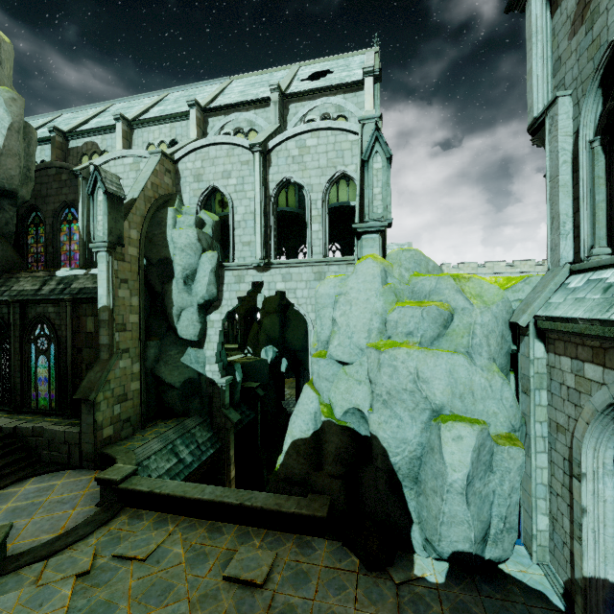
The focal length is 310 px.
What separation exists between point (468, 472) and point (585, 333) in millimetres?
3694

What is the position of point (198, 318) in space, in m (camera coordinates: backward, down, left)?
(-17.00, 0.61, 6.03)

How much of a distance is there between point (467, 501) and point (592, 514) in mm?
2242

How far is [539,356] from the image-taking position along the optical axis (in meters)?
7.71

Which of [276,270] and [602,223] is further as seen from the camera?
[276,270]

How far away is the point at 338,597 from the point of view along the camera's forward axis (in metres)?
7.09

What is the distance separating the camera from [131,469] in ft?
36.0

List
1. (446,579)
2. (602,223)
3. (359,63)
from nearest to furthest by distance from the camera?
1. (602,223)
2. (446,579)
3. (359,63)

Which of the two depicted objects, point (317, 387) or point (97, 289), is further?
point (97, 289)

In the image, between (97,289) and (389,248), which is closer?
(97,289)

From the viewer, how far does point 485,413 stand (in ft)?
25.2

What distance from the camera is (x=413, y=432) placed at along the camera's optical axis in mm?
7926

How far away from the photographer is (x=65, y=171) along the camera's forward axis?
1998 cm

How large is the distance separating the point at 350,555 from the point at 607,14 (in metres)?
13.9

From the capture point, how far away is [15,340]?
51.1ft

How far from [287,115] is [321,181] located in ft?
24.6

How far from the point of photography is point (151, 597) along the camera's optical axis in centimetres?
709

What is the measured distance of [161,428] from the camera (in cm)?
1552

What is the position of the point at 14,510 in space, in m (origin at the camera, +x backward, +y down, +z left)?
(-10.35, 6.87, 9.85)

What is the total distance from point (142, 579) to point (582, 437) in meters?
10.5

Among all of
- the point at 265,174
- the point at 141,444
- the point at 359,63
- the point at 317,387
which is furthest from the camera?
the point at 359,63

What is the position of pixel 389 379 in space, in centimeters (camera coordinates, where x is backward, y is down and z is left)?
(-826, 195, -221)

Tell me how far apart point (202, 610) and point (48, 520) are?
672 cm
